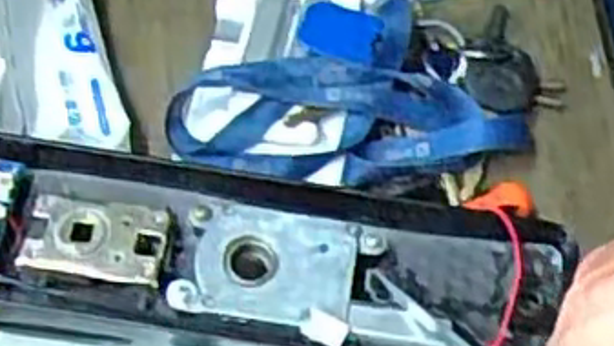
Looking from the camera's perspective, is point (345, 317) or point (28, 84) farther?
point (28, 84)

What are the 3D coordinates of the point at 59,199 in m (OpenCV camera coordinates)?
(-0.101, 0.011, 0.468)

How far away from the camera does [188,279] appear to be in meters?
0.45

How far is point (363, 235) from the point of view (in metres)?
0.46

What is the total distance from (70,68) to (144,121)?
4.4cm

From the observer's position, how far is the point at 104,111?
1.767ft

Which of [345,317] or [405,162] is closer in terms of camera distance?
[345,317]

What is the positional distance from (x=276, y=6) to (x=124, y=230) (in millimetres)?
161

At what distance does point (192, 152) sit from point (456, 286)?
13.9 centimetres

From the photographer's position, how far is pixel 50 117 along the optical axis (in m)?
0.53

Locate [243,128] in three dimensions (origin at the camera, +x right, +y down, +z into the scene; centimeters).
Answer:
(-2.9, -2.1, 52.3)

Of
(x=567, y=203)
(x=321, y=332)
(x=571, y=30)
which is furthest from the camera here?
(x=571, y=30)

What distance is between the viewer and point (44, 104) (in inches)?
21.14

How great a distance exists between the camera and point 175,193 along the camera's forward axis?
0.48 metres

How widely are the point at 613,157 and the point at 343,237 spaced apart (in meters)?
0.15

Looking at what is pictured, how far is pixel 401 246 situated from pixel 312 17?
132 mm

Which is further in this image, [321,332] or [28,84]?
[28,84]

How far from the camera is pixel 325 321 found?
43.6 centimetres

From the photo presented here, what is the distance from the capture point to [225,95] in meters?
0.53

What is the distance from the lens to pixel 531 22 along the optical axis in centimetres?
57.0

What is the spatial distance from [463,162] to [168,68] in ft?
0.51

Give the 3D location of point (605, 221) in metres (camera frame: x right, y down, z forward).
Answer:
(0.136, 0.022, 0.513)

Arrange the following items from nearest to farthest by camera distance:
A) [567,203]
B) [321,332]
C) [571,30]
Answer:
[321,332], [567,203], [571,30]
